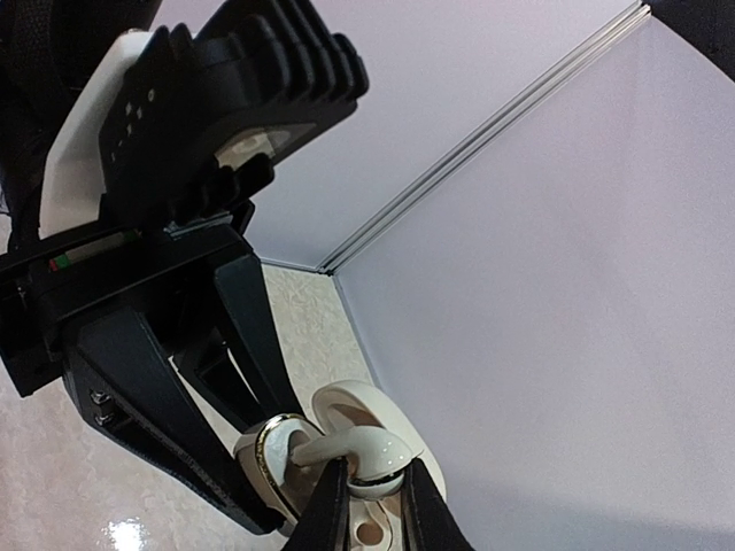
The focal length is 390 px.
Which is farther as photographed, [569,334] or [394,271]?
[394,271]

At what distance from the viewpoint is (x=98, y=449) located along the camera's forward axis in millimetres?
343

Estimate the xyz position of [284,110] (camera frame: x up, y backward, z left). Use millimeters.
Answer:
(24, -54, 13)

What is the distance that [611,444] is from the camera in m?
0.522

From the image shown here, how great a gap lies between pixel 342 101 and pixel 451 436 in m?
0.750

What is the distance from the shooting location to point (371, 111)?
2.022ft

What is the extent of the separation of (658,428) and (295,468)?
652mm

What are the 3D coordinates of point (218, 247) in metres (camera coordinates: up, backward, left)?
(0.008, -0.116, 0.047)

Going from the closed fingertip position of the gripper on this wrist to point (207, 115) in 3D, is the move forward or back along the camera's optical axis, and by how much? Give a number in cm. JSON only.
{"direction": "back", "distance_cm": 4.7}

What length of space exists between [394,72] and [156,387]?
1.946 ft

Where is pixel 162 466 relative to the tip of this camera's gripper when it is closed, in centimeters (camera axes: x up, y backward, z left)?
(-0.9, -1.0, 6.7)

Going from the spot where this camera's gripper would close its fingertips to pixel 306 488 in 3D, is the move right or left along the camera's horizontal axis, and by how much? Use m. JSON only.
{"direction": "left", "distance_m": 0.018}

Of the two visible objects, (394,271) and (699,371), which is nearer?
(699,371)

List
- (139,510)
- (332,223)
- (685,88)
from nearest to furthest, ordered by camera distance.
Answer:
(139,510), (685,88), (332,223)

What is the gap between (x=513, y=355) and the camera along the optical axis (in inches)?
26.02

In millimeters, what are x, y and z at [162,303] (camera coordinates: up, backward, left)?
(-9, -111, 65)

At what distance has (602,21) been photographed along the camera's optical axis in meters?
0.578

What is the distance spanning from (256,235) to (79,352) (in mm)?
714

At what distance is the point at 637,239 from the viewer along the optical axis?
0.549 meters

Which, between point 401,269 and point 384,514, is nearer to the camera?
point 384,514

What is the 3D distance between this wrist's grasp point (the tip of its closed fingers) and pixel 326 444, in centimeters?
1.6

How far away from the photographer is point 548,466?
1.909 feet

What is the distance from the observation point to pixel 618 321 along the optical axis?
0.554 m

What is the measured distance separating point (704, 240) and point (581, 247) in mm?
224

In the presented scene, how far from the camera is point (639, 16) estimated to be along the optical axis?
1.759ft

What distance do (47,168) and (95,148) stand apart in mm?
17

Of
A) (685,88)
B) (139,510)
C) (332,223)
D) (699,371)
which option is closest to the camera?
(139,510)
